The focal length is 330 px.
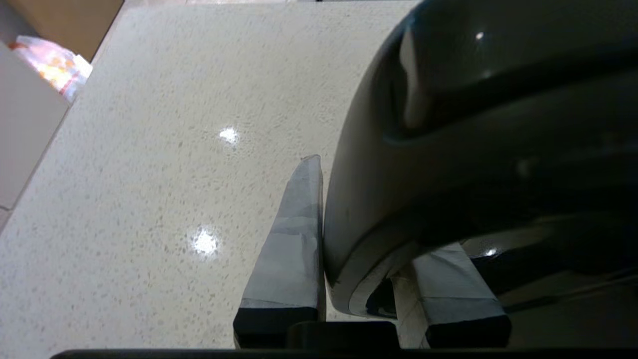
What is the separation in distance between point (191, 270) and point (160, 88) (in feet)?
0.76

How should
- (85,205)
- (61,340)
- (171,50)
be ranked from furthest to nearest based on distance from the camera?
1. (171,50)
2. (85,205)
3. (61,340)

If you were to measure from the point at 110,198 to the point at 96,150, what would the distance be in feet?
0.22

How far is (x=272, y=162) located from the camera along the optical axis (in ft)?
1.06

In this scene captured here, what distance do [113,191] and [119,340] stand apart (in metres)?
0.14

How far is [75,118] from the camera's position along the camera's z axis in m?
0.37

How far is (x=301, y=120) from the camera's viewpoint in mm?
344

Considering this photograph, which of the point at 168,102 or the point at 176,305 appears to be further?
the point at 168,102

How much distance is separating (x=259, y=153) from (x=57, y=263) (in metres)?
0.21

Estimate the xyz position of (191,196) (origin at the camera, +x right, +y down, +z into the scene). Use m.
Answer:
(-0.124, 0.012, 0.311)

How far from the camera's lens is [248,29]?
424 millimetres

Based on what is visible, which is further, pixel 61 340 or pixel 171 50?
pixel 171 50

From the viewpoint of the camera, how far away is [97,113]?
0.37 m

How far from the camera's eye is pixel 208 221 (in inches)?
11.73

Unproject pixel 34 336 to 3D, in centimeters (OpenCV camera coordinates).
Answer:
(-23.2, 12.4, 26.2)

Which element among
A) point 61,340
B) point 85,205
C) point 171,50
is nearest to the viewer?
point 61,340

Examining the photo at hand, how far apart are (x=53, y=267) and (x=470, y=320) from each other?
0.35 meters

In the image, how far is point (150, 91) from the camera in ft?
1.26

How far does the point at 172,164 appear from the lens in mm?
331

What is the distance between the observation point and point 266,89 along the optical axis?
1.212 ft

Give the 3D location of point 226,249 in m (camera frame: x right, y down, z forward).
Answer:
(-0.082, 0.057, 0.284)

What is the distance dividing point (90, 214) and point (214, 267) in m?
0.14
